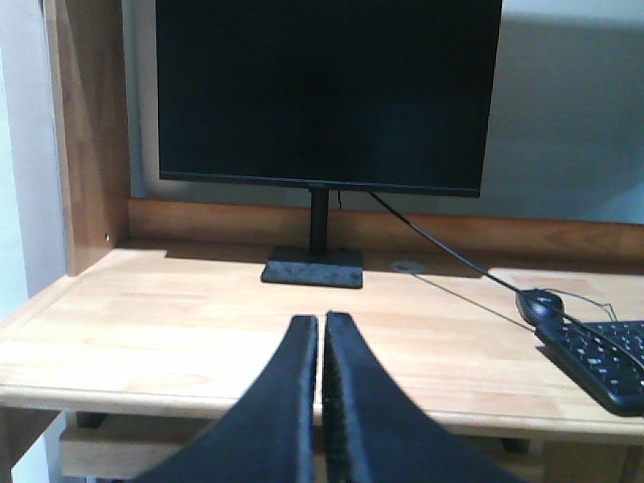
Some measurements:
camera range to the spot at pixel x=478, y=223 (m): 1.036
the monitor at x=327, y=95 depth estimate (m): 0.829
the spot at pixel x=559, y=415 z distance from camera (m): 0.546
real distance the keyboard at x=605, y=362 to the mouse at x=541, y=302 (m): 0.142
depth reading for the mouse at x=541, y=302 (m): 0.725
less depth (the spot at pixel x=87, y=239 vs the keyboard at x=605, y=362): keyboard at x=605, y=362
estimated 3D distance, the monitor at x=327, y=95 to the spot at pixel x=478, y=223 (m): 0.430
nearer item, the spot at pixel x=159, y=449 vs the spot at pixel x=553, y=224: spot at pixel x=159, y=449
